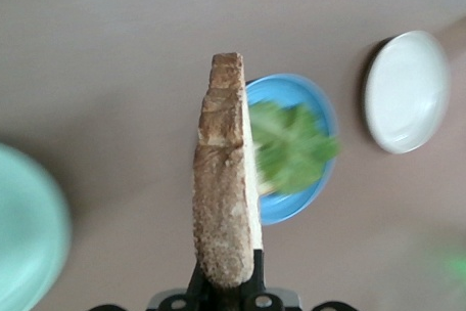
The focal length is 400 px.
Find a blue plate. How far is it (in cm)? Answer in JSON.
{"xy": [288, 90], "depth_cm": 54.3}
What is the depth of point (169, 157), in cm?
47.1
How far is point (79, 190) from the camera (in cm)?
42.0
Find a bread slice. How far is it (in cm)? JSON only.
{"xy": [225, 197], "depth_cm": 12.4}
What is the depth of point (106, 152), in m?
0.431
